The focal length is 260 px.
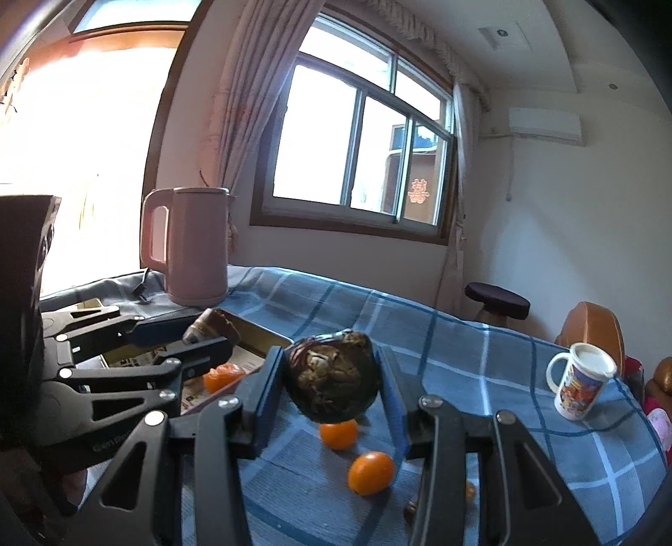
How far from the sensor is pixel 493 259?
214.0cm

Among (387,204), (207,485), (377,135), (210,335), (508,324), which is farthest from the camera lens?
(508,324)

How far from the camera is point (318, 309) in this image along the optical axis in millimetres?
465

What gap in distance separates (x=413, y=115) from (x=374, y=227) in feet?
3.325

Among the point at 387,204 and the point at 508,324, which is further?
the point at 508,324

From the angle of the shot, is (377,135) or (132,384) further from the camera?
(377,135)

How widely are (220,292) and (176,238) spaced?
0.143m

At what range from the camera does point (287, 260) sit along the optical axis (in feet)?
4.556

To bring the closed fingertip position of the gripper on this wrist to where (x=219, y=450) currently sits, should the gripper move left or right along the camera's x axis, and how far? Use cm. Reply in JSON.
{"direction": "left", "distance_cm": 3.0}

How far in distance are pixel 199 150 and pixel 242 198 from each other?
0.320 meters

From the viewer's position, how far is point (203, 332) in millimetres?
150

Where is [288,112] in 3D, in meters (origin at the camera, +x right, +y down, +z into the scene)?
(-0.219, -0.964, 1.168)

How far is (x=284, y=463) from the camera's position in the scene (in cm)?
18.0

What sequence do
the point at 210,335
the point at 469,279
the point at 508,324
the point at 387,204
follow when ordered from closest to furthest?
the point at 210,335 < the point at 387,204 < the point at 508,324 < the point at 469,279

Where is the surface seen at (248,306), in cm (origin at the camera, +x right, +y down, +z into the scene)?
(-14.9, 3.6, 46.9)

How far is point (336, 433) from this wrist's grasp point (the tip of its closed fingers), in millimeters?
113

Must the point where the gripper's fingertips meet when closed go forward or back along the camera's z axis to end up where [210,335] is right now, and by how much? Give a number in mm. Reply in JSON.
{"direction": "forward", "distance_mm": 21}

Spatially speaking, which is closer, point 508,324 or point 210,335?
point 210,335

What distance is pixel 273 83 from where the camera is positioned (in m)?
0.885

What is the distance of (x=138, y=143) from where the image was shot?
78.9 centimetres

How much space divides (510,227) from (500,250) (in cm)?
26.1

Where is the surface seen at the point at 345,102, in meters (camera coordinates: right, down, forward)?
(0.115, -1.195, 1.342)

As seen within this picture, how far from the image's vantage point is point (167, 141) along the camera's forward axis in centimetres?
83.2

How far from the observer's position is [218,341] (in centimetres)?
14.5

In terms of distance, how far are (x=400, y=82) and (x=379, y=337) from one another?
213.6cm

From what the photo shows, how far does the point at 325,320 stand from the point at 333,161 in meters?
1.318

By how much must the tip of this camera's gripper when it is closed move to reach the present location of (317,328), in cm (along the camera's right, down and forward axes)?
(-1.9, 3.2, 29.9)
